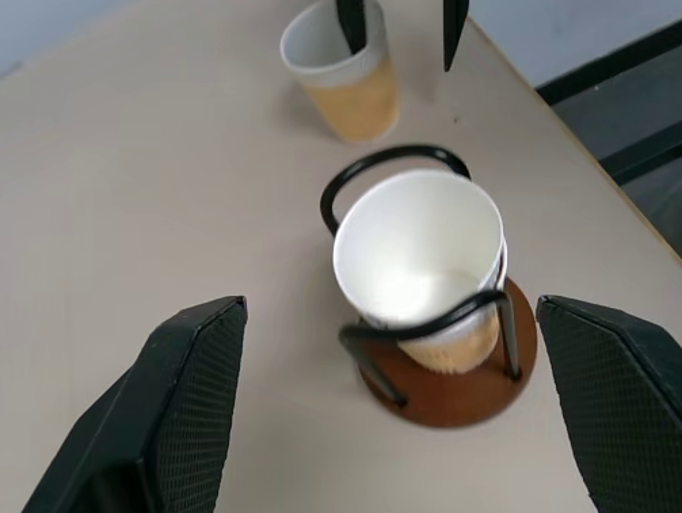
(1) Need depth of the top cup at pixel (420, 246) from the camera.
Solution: Roughly 27.6 centimeters from the viewpoint.
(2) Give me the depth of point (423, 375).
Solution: About 29.1 centimeters.
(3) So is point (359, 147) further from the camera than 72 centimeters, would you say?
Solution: no
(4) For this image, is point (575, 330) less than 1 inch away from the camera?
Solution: no
